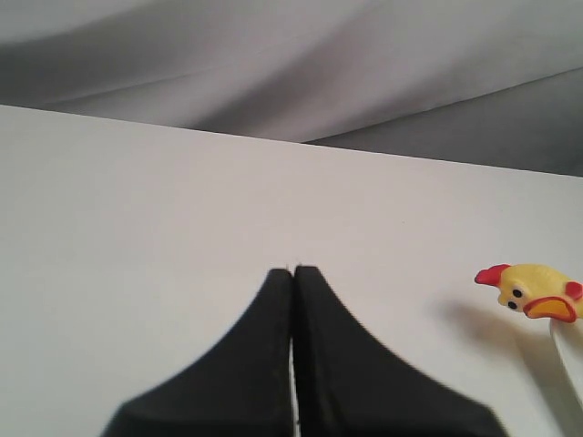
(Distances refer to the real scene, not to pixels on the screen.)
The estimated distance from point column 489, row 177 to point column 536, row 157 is 0.33 m.
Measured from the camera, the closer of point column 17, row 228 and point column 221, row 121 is point column 17, row 228.
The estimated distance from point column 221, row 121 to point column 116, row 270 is 0.35 m.
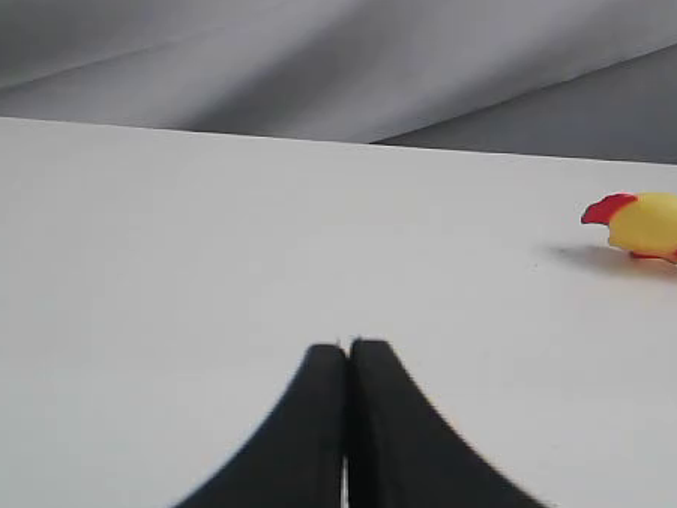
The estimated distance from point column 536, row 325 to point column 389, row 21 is 0.38 m.
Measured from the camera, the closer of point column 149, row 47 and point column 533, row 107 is point column 149, row 47.
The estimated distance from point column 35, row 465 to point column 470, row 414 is 0.19 m.
